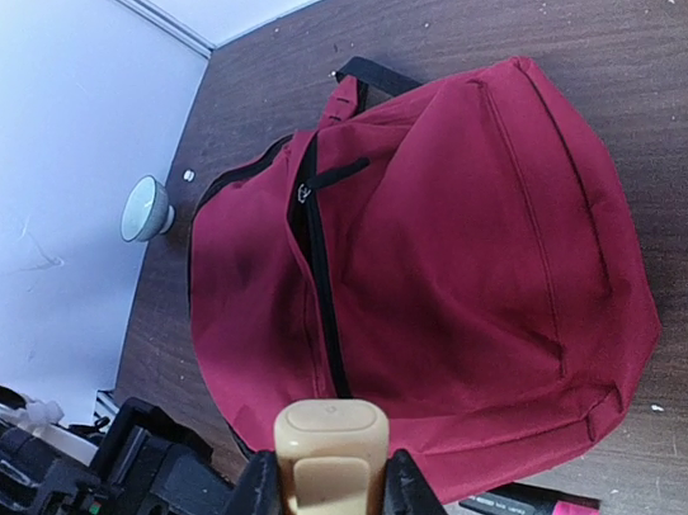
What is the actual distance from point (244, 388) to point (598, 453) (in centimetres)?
28.9

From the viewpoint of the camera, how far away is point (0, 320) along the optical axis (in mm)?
535

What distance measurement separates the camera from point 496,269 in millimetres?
254

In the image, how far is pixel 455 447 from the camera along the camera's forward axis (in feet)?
0.865

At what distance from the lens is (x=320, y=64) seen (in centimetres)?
54.9

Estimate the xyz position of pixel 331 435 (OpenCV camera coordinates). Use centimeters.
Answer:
(-0.2, 3.4, 7.7)

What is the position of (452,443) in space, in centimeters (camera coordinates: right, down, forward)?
(7.3, 12.5, 26.5)

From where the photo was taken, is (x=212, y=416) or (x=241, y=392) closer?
(x=241, y=392)

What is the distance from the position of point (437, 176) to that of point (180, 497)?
0.760ft

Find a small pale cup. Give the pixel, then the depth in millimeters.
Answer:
[146, 208], 665 millimeters

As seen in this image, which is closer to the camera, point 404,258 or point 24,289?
point 404,258

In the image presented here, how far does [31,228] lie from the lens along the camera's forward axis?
0.574m

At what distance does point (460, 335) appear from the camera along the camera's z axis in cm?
25.2

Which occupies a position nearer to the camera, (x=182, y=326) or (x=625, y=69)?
(x=625, y=69)

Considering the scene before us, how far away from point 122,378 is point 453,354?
0.599 meters

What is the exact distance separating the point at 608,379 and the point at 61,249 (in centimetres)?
75.7

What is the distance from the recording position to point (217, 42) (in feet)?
2.624

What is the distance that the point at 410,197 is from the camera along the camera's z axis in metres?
0.275
